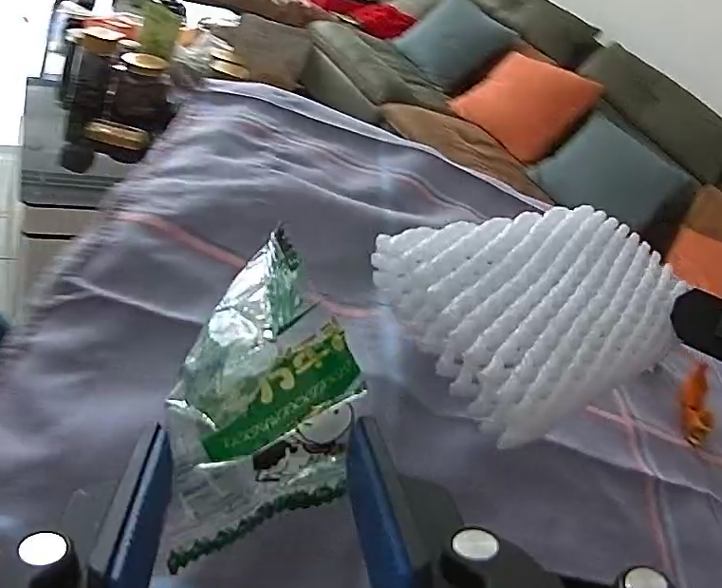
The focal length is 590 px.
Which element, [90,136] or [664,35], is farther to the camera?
[664,35]

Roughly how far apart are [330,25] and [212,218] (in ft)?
7.17

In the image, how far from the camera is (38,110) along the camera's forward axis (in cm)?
91.4

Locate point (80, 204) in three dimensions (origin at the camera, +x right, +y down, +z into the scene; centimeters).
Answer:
(-39.6, -12.9, 75.7)

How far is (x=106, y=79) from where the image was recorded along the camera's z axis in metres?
0.94

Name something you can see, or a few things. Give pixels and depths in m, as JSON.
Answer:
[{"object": "grey tablecloth", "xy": [213, 196], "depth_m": 0.272}, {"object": "green wrapper", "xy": [271, 388], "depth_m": 0.119}]

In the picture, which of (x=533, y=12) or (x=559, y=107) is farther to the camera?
(x=533, y=12)

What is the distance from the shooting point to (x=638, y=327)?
18.5 cm

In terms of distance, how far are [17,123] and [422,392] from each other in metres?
1.81

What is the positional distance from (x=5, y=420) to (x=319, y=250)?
17.2cm

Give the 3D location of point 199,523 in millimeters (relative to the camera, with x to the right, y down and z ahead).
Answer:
(-32, 48, 111)

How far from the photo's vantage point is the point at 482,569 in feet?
0.25

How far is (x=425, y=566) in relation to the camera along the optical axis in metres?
0.08

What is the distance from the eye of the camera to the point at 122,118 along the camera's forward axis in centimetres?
96.8

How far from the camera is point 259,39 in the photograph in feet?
3.48

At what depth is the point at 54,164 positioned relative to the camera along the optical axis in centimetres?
80.8

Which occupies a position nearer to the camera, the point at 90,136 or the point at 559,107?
the point at 90,136

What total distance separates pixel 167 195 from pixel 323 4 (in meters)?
2.48
